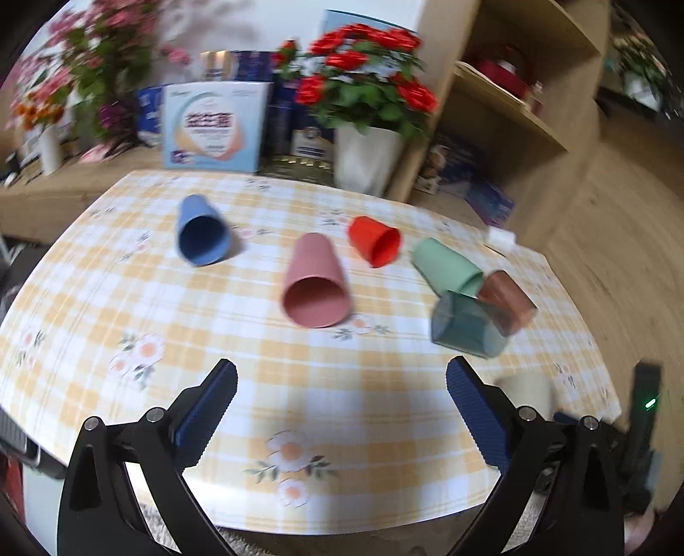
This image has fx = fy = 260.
Where along the depth axis is pixel [329, 230], counting from the camera in cm? Digits only.
43.0
Report the depth value at pixel [271, 350]. (in cm) Digits only.
25.2
Are the camera and pixel [218, 272] more than 13 cm apart? Write 1 for yes and 0 for no.
1
How much distance separates the camera from pixel [287, 468] in cm? Digits only.
17.5
Estimate the distance from the camera to pixel [334, 308]. (in cm) Digits only.
28.7
Please tell me the depth of pixel [414, 162] as seen from the camera. (in cm) Digits only.
50.7
